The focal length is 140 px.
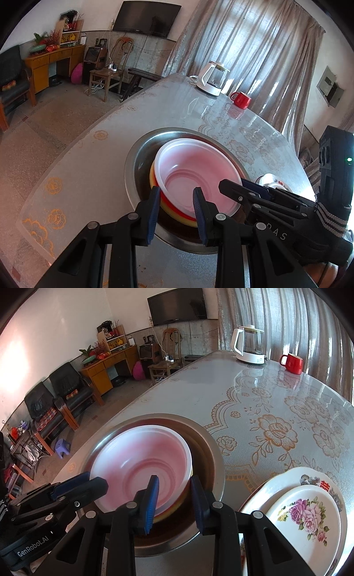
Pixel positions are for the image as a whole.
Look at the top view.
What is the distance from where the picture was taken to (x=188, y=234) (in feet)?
0.36

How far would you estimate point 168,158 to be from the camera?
16.9cm

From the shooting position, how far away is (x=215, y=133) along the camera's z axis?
0.35 metres

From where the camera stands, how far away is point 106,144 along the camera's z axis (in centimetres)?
19.7

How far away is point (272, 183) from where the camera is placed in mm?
224

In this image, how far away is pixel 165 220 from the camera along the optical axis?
4.69 inches

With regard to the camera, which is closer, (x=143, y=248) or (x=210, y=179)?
(x=143, y=248)

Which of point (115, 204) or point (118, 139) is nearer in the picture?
point (115, 204)

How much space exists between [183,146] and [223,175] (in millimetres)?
70

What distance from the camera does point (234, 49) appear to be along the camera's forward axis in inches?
48.09

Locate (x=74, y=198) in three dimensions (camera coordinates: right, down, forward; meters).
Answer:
(-0.122, 0.052, 0.123)

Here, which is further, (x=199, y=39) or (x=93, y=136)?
(x=199, y=39)

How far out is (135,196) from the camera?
0.358 feet

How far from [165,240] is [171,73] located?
6.481ft

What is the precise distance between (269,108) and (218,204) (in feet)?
6.32

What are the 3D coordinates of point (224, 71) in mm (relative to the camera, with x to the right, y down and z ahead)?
(235, -402, 539)

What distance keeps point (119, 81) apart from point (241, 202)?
7.352 ft
